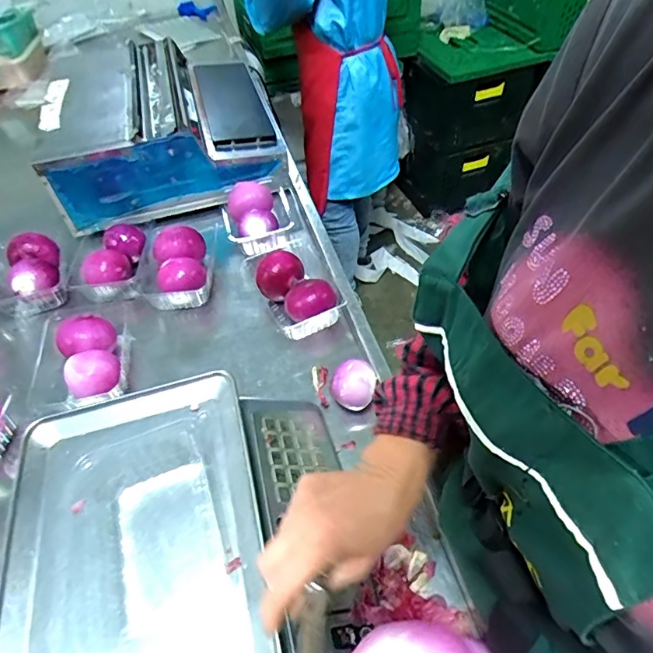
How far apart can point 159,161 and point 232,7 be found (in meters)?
1.780

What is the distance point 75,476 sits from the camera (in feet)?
1.645

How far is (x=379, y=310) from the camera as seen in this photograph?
5.680 feet

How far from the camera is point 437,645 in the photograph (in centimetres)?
22.6

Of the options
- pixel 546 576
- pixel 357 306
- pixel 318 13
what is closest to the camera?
pixel 546 576

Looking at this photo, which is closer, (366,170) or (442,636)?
(442,636)

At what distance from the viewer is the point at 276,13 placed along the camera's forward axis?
1259 millimetres

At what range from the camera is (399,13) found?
6.079 feet

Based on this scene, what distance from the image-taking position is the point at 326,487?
35.5 cm

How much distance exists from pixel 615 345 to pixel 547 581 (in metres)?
0.160

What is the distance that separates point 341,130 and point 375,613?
1193 mm

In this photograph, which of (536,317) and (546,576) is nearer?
(536,317)

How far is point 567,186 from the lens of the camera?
0.237m

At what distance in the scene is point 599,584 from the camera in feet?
0.659

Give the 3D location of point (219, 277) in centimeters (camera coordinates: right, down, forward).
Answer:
(-18.6, -8.6, 82.5)

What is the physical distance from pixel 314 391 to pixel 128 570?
306 millimetres

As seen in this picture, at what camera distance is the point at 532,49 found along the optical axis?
184.6 cm

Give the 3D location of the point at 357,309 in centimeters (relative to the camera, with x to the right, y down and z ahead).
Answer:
(4.5, -2.6, 69.3)

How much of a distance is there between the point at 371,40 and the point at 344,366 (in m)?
1.053

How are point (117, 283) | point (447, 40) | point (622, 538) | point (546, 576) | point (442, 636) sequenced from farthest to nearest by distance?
point (447, 40) → point (117, 283) → point (546, 576) → point (442, 636) → point (622, 538)

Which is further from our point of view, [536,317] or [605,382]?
[536,317]

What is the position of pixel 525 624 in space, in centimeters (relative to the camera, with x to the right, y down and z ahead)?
(13.6, 20.4, 32.5)

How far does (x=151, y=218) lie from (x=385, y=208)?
1443 millimetres
